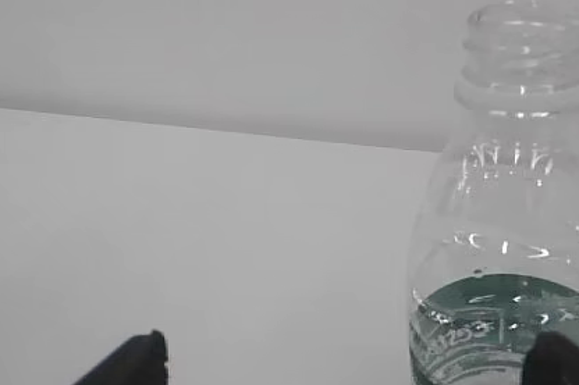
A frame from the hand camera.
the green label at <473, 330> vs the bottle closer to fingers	The green label
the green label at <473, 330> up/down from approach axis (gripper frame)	Down by 1.2 inches
